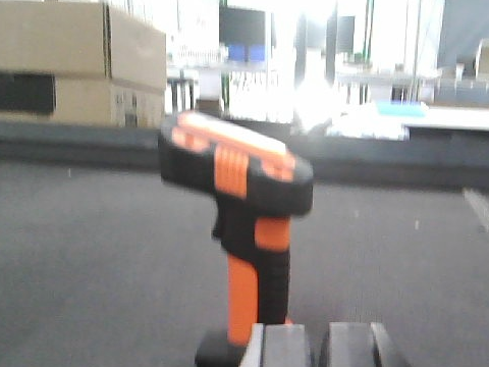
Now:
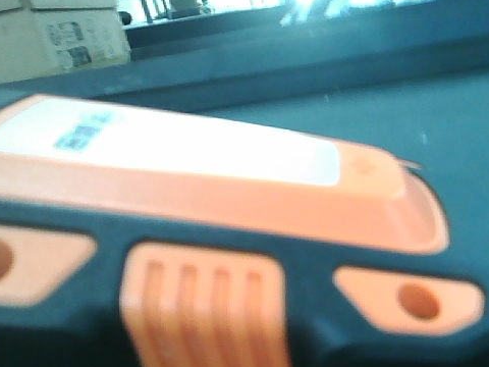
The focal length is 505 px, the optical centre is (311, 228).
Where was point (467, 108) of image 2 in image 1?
[391, 203]
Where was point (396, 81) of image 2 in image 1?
[353, 181]
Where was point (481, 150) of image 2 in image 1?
[388, 224]
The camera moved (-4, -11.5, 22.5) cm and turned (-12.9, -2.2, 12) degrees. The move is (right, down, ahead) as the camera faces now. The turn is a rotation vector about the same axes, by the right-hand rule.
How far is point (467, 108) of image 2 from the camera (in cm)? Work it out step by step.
Match in image 1: (391, 203)
Lens distortion: small
Corrected for the turn = (391, 203) rotated by (12.9, 2.2, -12) degrees = (395, 67)
Shift in x = 395 − 467 = -72 px
Pixels from centre = 395 − 311 = 84 px
Depth = (focal length × move right − pixels from centre × move ahead) ÷ shift = (505 × (-4) − 84 × 22.5) ÷ (-72) = (-2020 − 1890) ÷ (-72) = -3910 ÷ (-72) = 54.3 cm
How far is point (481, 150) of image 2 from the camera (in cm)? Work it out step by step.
Match in image 1: (388, 224)
Lens distortion: small
Corrected for the turn = (388, 224) rotated by (12.9, 2.2, -12) degrees = (396, 90)
Shift in x = 396 − 481 = -85 px
Pixels from centre = 396 − 311 = 85 px
Depth = (focal length × move right − pixels from centre × move ahead) ÷ shift = (505 × (-4) − 85 × 22.5) ÷ (-85) = (-2020 − 1912.5) ÷ (-85) = -3932.5 ÷ (-85) = 46.3 cm
